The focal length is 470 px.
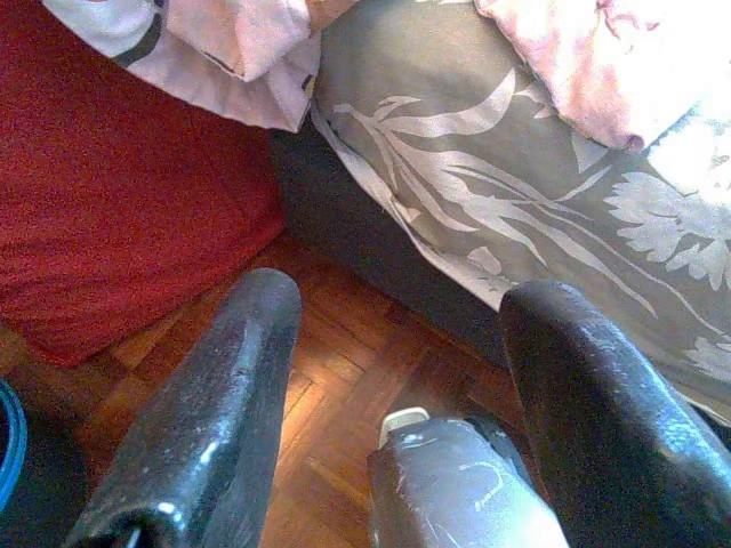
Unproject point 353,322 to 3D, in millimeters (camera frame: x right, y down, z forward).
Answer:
(-21, 69, 640)

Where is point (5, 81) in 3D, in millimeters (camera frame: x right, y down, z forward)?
(-261, -137, 329)

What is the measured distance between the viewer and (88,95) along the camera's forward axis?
0.372m

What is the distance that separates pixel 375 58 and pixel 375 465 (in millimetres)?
261

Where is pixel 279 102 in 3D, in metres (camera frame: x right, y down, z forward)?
(-0.067, -0.127, 0.344)

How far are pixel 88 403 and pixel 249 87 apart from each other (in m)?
0.461

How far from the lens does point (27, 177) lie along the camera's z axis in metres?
0.377

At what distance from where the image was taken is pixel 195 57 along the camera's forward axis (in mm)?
339

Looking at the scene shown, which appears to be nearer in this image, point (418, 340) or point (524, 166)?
point (524, 166)

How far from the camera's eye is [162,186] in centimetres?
48.0

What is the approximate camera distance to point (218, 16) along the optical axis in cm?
28.3

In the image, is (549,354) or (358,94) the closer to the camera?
(549,354)

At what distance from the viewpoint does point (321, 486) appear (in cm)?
55.2

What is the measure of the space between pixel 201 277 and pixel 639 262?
50.0cm

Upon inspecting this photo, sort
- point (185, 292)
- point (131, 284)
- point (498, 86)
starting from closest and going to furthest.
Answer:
point (498, 86), point (131, 284), point (185, 292)

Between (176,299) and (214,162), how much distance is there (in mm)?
196

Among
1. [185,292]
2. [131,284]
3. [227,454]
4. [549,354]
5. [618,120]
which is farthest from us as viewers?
[185,292]

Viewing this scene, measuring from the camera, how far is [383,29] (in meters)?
0.302

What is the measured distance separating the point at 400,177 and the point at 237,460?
0.354 meters

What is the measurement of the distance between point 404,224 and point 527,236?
11.5cm

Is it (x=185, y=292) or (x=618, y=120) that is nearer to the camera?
(x=618, y=120)

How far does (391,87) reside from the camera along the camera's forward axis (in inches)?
12.72

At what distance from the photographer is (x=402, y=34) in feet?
0.977
